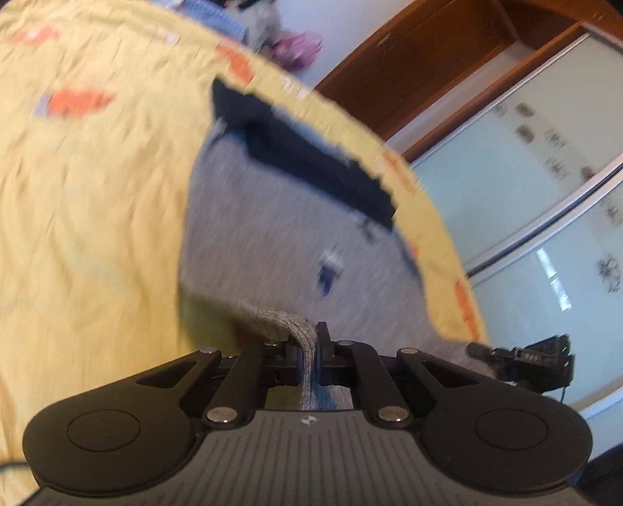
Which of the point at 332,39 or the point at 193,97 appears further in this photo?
the point at 332,39

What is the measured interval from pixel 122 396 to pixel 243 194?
0.877 feet

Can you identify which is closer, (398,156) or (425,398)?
(425,398)

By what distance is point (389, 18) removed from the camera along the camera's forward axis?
1.694 metres

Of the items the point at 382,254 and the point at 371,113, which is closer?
the point at 382,254

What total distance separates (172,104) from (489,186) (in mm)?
1334

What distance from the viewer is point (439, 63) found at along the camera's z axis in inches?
77.85

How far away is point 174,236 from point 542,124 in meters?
1.561

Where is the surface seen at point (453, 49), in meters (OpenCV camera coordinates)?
(1.270, -1.859, 1.847)

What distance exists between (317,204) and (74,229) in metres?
0.308

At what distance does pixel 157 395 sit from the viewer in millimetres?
61

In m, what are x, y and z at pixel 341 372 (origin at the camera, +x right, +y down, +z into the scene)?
(0.011, 0.039, 0.095)

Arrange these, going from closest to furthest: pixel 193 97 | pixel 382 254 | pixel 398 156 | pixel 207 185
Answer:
pixel 207 185
pixel 193 97
pixel 382 254
pixel 398 156

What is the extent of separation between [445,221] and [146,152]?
135.6 cm

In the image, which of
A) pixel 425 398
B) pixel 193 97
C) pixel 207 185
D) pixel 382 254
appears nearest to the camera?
pixel 425 398

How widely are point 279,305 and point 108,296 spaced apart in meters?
0.150

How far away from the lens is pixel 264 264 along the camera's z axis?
275 millimetres

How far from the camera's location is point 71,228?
6.05 inches

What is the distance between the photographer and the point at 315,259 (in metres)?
0.335

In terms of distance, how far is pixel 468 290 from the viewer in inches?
30.02

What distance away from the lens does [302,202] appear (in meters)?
0.378

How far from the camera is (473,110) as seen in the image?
1.284 metres

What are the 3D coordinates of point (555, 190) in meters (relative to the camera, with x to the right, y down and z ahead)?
(1.024, -0.285, 0.869)
